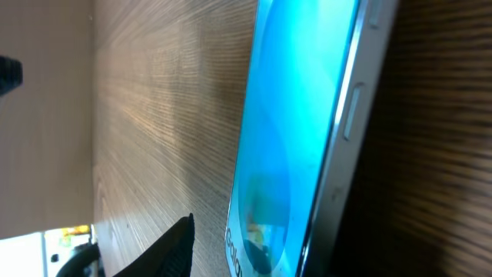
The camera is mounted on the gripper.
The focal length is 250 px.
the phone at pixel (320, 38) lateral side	Right
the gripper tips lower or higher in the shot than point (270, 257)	Higher
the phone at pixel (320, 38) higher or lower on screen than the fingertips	Higher
